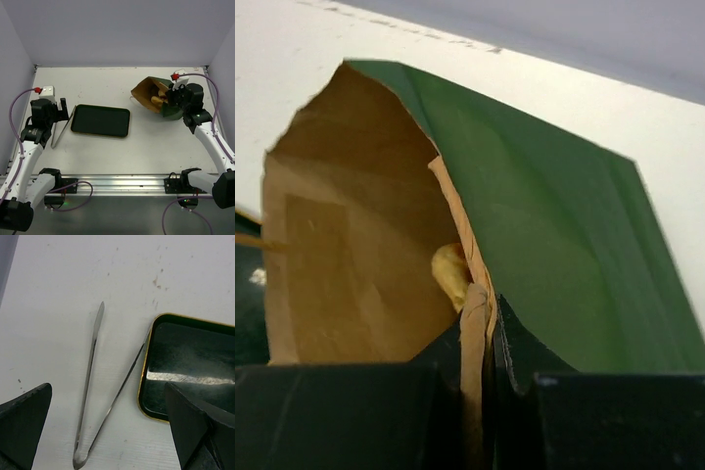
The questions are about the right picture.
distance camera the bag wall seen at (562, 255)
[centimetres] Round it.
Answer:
Close to 19 centimetres.
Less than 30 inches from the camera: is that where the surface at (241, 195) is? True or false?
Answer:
True
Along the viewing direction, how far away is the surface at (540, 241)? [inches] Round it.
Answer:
7 inches or so.
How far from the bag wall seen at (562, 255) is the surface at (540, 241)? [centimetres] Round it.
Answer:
Somewhere around 2 centimetres.
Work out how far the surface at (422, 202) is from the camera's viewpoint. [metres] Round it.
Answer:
Approximately 0.27 metres.
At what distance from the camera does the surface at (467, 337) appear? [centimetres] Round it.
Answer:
Looks like 10 centimetres.
